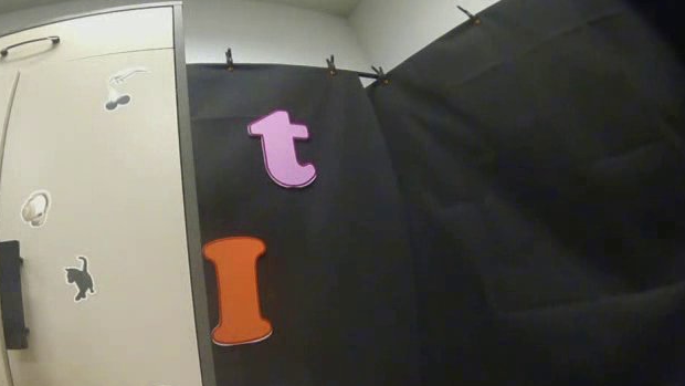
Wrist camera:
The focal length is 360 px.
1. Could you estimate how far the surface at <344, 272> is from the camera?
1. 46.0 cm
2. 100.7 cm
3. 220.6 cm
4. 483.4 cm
2
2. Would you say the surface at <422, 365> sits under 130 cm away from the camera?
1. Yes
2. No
1
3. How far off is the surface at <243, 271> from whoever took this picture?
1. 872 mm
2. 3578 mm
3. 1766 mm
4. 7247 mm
1
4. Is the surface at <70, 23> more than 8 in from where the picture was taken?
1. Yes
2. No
1
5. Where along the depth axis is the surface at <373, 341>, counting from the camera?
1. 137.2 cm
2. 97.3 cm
2
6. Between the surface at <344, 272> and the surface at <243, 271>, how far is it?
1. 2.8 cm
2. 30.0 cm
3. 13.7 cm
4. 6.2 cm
2
